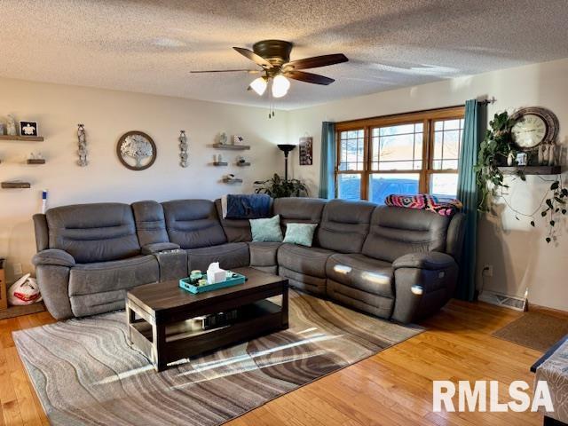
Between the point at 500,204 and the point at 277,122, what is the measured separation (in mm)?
3682

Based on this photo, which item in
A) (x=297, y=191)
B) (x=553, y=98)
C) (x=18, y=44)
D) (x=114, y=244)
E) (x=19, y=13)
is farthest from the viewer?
(x=297, y=191)

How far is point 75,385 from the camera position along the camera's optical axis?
2510 mm

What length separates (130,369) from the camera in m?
2.71

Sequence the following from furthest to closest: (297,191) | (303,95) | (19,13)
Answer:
(297,191)
(303,95)
(19,13)

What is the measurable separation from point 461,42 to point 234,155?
368 cm

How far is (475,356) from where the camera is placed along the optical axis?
9.50 ft

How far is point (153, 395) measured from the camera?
240cm

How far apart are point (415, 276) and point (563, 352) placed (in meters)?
1.61

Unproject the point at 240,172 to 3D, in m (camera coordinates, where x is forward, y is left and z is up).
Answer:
(6.01, 0.69, 0.64)

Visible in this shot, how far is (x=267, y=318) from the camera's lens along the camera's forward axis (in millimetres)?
3197

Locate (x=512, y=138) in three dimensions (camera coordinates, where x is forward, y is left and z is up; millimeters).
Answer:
(3785, -2294, 744)

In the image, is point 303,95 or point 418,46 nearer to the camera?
point 418,46

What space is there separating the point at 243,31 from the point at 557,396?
2725 millimetres

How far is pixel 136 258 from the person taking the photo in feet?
13.0

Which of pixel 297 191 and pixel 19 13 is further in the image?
pixel 297 191

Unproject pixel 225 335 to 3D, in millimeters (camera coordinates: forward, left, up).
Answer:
(2949, 455, -955)

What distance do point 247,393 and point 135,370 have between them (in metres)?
0.88

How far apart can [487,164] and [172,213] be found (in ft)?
12.0

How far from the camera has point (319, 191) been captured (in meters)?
5.82

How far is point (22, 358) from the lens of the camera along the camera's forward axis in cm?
288

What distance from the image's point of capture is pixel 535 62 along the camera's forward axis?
11.8ft

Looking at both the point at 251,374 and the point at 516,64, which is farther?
the point at 516,64
